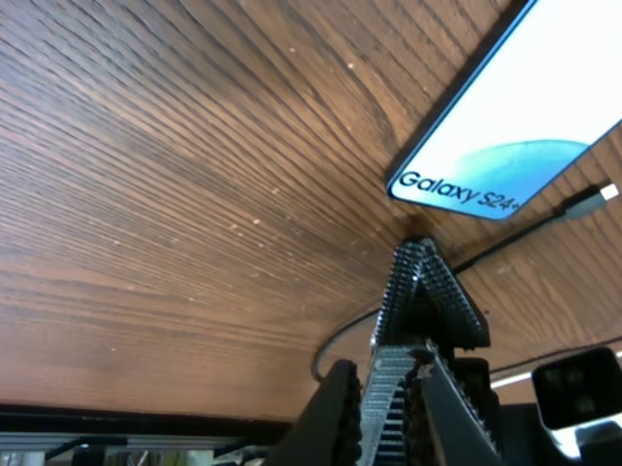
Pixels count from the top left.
### In which direction and by how much should the end effector translate sideways to align with the phone? Use m.
The left-right offset of the phone with respect to the end effector is 0.071 m to the right.

### The phone: how far above or below the gripper axis, as the wrist camera sees it? Use m.
To line the gripper up with the phone in its own frame, it must move 0.065 m up.

### If the gripper moves 0.16 m in the direction it points, is it still short of the phone, or not?
No.

